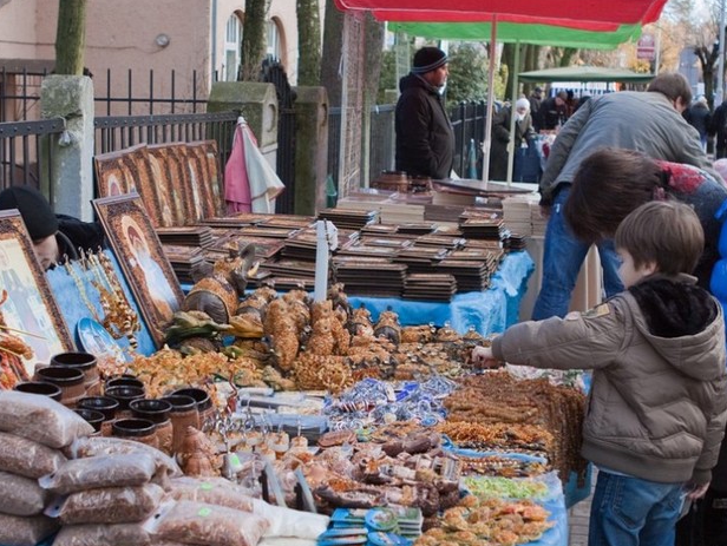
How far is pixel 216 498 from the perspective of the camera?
3.02m

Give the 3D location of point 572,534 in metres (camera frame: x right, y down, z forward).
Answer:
(1.05, 1.32, 5.68)

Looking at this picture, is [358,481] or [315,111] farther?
[315,111]

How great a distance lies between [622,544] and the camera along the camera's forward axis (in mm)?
3720

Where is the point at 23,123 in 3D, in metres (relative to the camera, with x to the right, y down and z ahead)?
(-1.58, -0.69, 5.23)

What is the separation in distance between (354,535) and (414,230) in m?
4.40

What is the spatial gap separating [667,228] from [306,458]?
4.50ft

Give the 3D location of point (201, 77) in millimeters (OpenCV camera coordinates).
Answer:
(-2994, -3614, 20875)

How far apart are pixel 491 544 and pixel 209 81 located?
19.8 metres

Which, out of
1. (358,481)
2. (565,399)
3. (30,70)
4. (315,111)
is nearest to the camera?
(358,481)

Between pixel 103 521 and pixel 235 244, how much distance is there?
3.73m

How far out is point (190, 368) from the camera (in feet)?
14.5

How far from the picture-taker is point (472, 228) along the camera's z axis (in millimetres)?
7245

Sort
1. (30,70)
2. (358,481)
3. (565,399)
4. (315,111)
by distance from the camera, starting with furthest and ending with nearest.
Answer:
(30,70)
(315,111)
(565,399)
(358,481)

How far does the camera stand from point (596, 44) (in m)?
13.8

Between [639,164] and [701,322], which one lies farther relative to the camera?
[639,164]

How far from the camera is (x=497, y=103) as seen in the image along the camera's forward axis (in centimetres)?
2360

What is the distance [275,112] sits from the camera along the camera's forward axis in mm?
9729

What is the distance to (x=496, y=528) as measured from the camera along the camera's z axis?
306 cm

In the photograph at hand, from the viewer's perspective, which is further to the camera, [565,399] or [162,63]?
[162,63]

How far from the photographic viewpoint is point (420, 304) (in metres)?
5.73

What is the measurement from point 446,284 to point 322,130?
5643 mm

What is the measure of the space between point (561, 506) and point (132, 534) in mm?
1244
